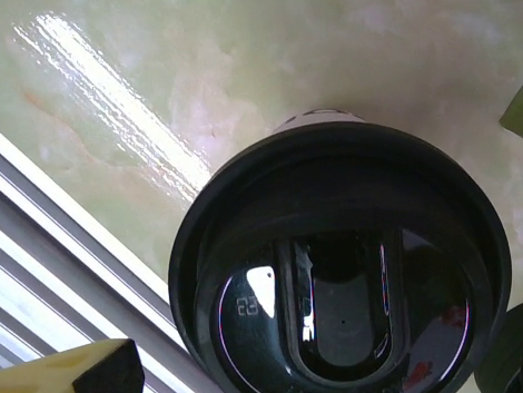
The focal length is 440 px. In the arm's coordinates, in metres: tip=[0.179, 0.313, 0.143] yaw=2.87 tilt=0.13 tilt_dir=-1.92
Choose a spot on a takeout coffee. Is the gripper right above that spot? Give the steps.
Takeout coffee: pixel (337, 284)
Where the gripper would land: (330, 330)
Gap right in the picture ≈ 0.002 m
Gap up in the picture ≈ 0.012 m
Picture right, in the arm's axes = (cos(yaw), sin(yaw)) = (cos(2.87), sin(2.87)) = (-0.963, 0.268)
Picture up, in the arm's axes = (-sin(yaw), cos(yaw)) = (-0.268, -0.963)
Move = gap right × picture right + gap up × picture up = 0.002 × (-0.963, 0.268) + 0.012 × (-0.268, -0.963) = (-0.005, -0.011) m
Target = tip + move = (0.179, 0.313) + (-0.005, -0.011) = (0.174, 0.302) m
Distance to move = √((-0.005)² + (-0.011)²) = 0.012 m
Lined up (within 0.02 m)? 0.012 < 0.02, so yes
